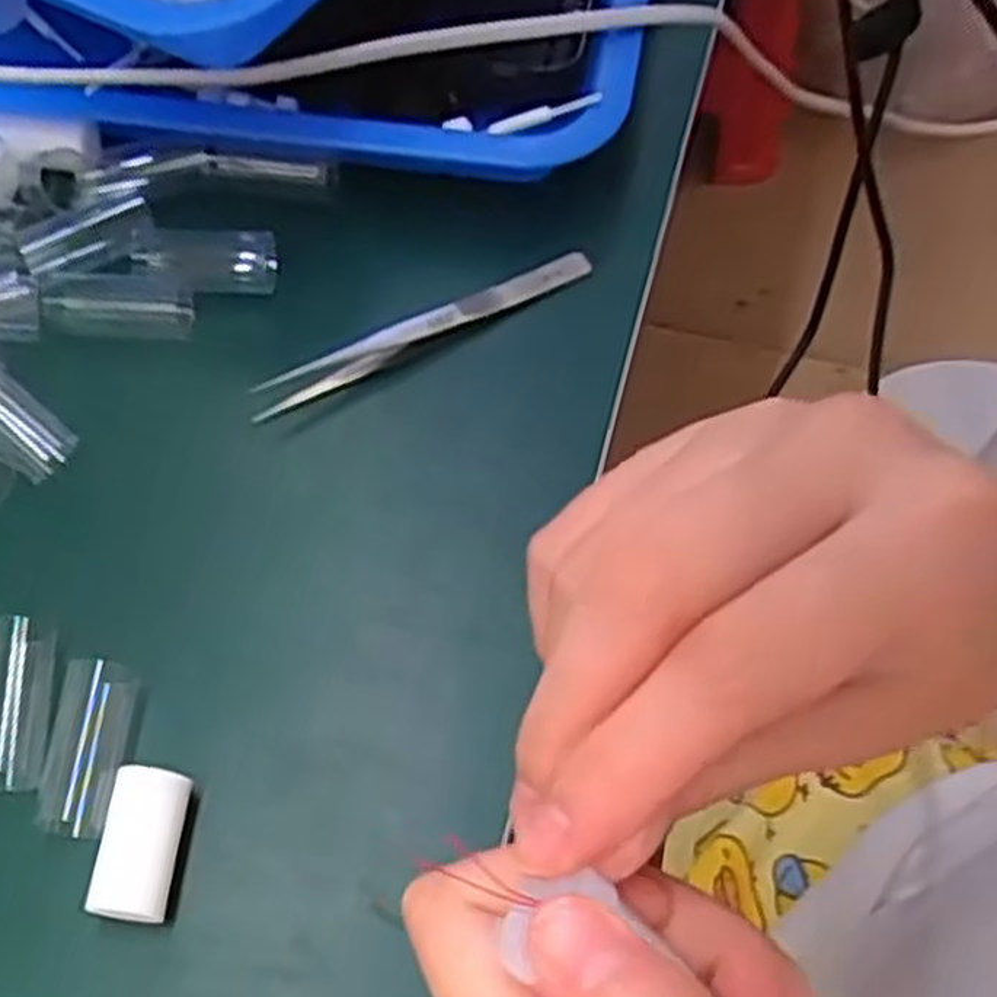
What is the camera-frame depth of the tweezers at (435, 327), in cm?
37.8
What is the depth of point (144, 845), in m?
0.295
